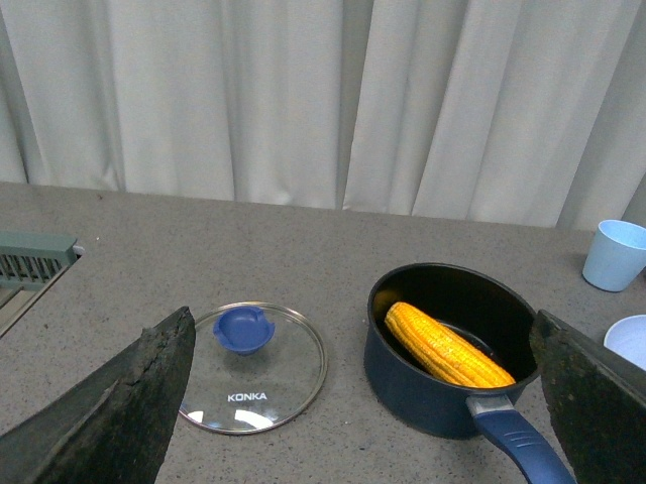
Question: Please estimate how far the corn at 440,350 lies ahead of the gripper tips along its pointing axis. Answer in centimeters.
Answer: 20 centimeters

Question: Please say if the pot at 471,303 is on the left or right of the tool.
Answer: Right

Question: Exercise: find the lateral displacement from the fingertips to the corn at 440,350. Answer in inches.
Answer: 4 inches right

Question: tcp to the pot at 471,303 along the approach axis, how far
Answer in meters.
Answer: 0.28 meters

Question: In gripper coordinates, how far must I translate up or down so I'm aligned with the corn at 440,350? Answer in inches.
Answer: 8 inches down

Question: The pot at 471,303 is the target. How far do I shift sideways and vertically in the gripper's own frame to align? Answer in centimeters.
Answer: 16 centimeters right, then 21 centimeters down

